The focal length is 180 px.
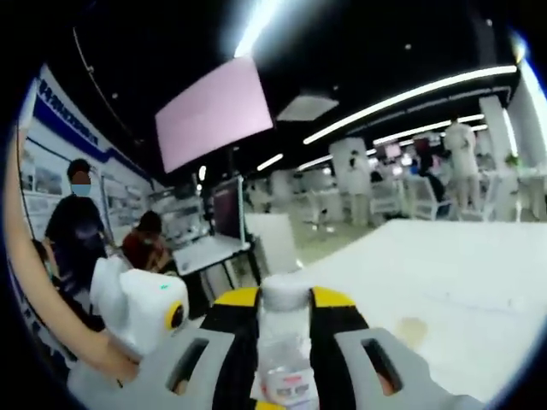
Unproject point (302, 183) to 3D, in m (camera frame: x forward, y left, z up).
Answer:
(5.280, -0.597, 0.748)

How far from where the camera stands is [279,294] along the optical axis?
10.5 cm

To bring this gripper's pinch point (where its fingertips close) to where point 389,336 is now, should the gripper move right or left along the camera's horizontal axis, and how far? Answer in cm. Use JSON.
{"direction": "right", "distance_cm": 2.9}

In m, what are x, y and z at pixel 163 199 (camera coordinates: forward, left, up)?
(4.140, 3.216, 0.249)

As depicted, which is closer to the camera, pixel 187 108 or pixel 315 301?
pixel 315 301

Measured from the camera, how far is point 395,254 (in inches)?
22.18

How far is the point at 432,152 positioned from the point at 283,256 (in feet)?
9.315

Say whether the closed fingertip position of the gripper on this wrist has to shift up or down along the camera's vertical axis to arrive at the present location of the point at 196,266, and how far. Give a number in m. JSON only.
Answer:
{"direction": "down", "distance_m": 0.131}

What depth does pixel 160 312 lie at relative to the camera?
81 millimetres

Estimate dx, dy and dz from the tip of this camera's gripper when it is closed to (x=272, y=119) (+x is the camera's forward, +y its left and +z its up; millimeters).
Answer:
(404, 45, 343)

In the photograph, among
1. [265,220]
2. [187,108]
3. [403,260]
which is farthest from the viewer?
[265,220]

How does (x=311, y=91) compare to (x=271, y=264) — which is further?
(x=311, y=91)

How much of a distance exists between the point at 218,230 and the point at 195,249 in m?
0.156

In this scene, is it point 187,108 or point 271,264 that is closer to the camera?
point 187,108

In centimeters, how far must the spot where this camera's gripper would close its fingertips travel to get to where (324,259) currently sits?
62.3

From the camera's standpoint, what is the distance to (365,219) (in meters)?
3.238

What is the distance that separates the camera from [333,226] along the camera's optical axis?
12.936ft

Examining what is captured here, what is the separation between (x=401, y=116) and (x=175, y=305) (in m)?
5.978

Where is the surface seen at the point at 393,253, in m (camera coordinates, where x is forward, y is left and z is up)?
(0.576, -0.417, -0.168)

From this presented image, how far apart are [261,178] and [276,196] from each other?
0.767 metres

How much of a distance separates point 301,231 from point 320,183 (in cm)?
222.2

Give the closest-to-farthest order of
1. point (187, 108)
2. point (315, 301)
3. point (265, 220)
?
point (315, 301) < point (187, 108) < point (265, 220)

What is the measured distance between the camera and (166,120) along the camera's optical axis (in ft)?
2.111

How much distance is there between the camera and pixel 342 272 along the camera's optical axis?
567 mm

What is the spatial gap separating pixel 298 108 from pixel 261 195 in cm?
297.0

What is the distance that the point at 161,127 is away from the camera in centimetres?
66.5

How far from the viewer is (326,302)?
3.45 inches
